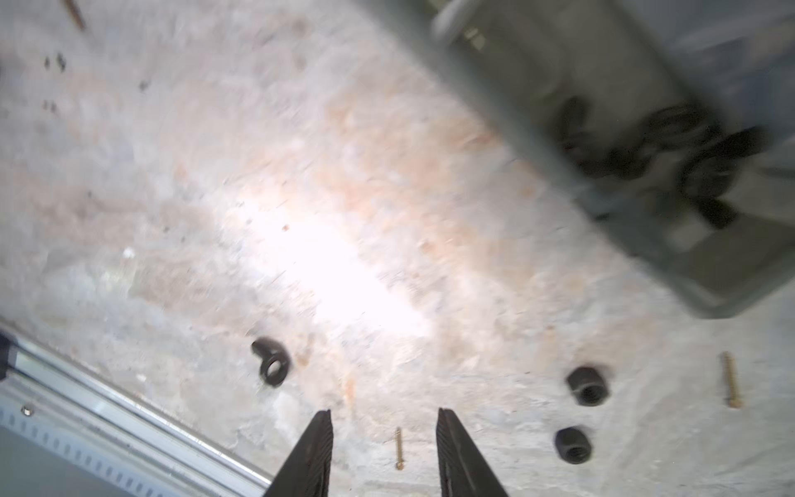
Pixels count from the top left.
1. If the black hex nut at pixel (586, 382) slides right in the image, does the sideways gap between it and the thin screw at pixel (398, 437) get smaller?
No.
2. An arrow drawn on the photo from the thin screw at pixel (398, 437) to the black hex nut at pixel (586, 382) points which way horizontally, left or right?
Right.
